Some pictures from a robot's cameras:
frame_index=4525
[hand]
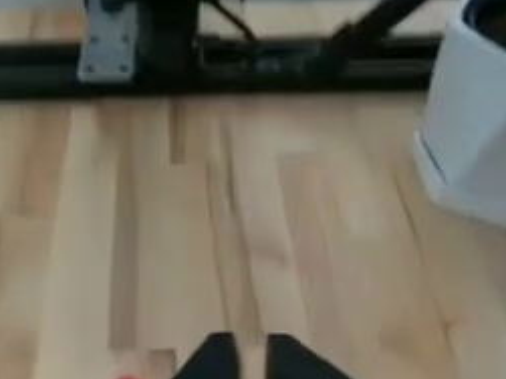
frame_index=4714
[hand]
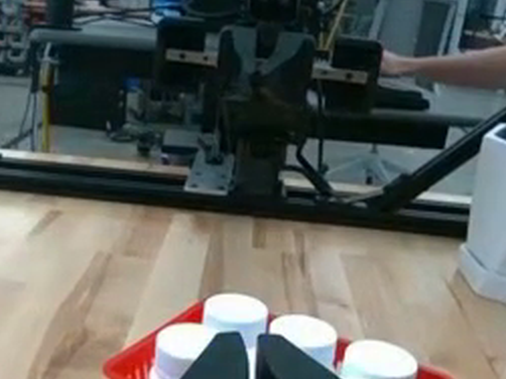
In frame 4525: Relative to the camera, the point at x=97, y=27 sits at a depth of 25.0 inches.
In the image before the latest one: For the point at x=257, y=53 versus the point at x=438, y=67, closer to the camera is the point at x=438, y=67.
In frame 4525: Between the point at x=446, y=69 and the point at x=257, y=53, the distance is 8.5 inches.
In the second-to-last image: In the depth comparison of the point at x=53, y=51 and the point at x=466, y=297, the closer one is the point at x=466, y=297.
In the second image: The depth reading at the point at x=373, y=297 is 18.2 inches.
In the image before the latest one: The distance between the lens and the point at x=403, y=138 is 23.2 inches.
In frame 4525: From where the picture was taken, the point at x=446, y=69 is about 18.7 inches away.
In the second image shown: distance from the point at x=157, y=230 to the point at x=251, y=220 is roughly 3.3 inches
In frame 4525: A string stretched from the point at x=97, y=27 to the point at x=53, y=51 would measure 1.9 inches.
